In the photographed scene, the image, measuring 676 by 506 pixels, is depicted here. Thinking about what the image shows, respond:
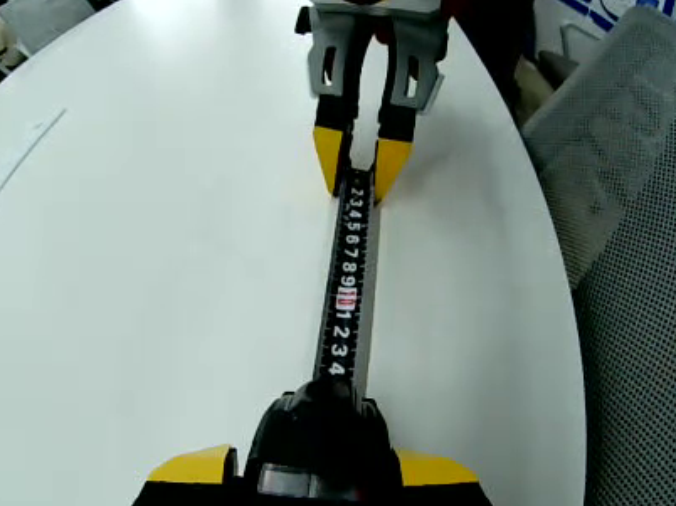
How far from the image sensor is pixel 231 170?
0.273 metres

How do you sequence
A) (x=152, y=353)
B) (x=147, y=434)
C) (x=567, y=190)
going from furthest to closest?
(x=567, y=190), (x=152, y=353), (x=147, y=434)

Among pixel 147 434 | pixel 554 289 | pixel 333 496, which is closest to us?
pixel 333 496

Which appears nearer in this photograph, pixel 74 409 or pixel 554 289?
pixel 74 409

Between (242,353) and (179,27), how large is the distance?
0.663 m

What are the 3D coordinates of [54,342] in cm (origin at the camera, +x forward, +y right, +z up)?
(18.5, -19.7, -5.8)

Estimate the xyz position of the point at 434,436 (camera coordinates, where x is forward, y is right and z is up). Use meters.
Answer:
(0.160, 0.050, -0.092)

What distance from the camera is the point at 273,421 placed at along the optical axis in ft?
0.318

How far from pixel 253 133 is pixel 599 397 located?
34.6 centimetres

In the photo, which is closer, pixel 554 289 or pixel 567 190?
pixel 554 289

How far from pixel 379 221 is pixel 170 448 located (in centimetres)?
19.1

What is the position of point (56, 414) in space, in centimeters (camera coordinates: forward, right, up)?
(15.6, -17.9, -9.8)

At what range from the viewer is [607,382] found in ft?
0.577

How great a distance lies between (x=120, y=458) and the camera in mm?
147

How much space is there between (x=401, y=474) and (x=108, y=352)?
19.0cm

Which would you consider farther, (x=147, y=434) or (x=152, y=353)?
(x=152, y=353)

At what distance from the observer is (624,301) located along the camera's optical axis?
0.185 m

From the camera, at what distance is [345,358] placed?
0.180 m

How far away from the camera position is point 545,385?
172mm

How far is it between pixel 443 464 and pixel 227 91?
39.1 cm

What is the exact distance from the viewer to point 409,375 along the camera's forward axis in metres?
0.179

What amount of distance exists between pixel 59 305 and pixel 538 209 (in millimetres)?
373

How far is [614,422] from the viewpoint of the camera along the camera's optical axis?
6.14 inches
